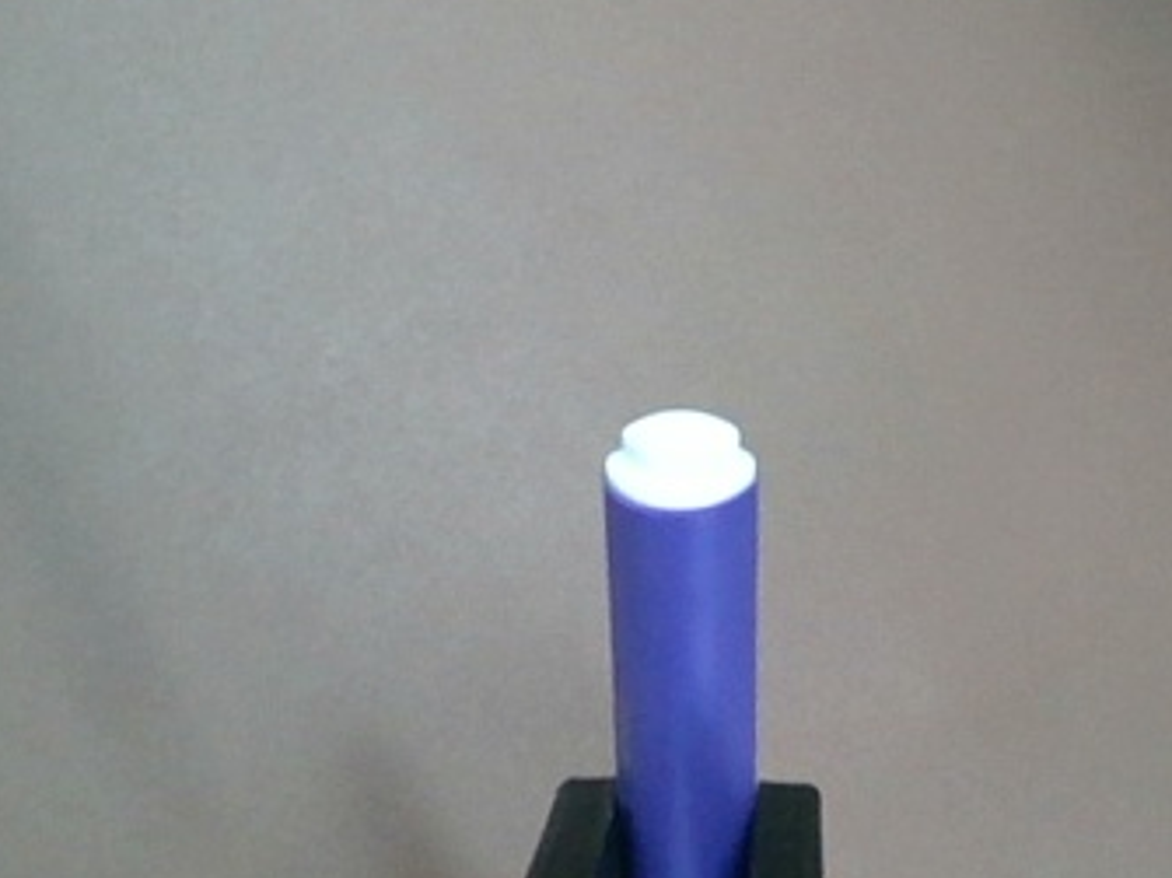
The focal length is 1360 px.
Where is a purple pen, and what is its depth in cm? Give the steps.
Location: (676, 477)
Edge pixels: (620, 794), (753, 794)
Span in the image = 753 - 620 = 133 px
Real span ≈ 1.4 cm
Depth = focal length × real span / span in the image = 1360 × 1.4 / 133 = 14.3 cm
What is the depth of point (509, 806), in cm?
30.1
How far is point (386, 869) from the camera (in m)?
0.291
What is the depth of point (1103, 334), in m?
0.375
